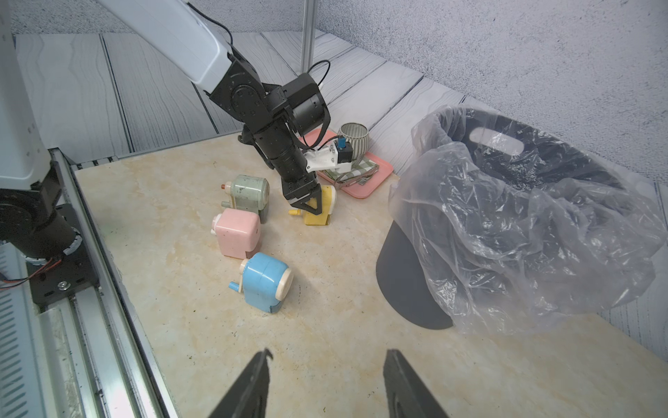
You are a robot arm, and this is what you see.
In this picture, how far from the camera is the spot at pixel (180, 341), in cm? Format: JSON
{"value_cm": 34}
is the spot at pixel (65, 139) nearer to camera compared to the spot at pixel (206, 302)
Format: JSON
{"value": false}
depth from camera for the yellow sharpener near (327, 203)
Use cm. Format: JSON
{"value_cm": 49}
Which one's further back, the spot at pixel (348, 61) or the spot at pixel (543, 242)? Format: JSON
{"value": "spot at pixel (348, 61)"}
